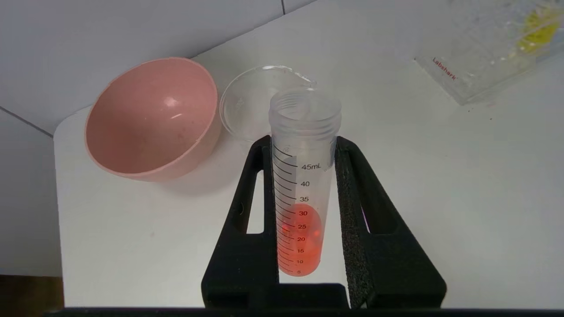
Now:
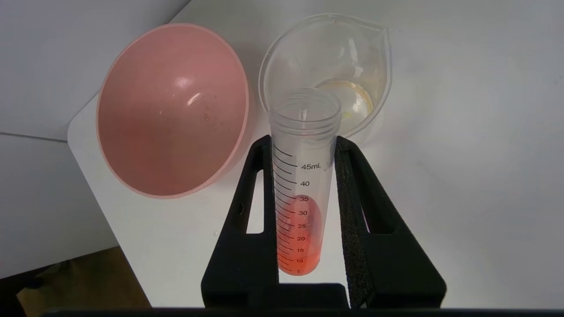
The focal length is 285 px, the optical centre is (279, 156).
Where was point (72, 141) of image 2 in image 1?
[56, 137]
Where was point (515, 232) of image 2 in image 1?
hidden
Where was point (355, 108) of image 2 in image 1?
hidden
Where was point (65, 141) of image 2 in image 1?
[51, 135]
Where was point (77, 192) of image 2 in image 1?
[38, 193]
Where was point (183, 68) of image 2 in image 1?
[173, 93]
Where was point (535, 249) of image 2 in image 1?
hidden
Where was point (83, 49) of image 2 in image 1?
[100, 64]
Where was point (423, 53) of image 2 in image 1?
[355, 119]
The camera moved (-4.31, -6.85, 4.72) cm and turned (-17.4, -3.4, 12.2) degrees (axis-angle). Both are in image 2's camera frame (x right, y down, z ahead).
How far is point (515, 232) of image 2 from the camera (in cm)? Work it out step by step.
Same point in image 1: hidden, so can't triangulate
Depth ≈ 22.6 cm
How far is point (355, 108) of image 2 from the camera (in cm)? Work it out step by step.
Same point in image 1: hidden, so can't triangulate
Depth ≈ 26.8 cm
